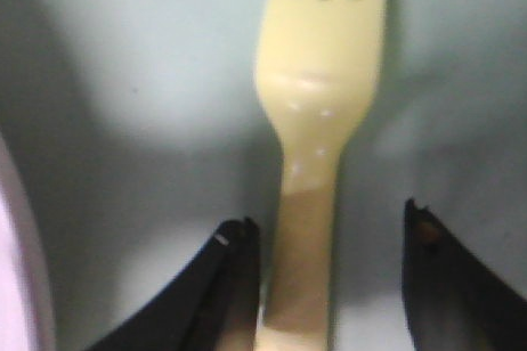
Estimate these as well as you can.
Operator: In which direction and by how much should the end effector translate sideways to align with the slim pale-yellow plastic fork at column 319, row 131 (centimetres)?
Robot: left 0.3 centimeters
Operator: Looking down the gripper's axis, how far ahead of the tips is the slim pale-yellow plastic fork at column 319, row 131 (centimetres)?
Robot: 1.2 centimeters
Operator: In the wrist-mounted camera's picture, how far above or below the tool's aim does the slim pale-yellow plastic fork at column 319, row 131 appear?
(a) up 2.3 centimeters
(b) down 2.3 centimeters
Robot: (a) up 2.3 centimeters
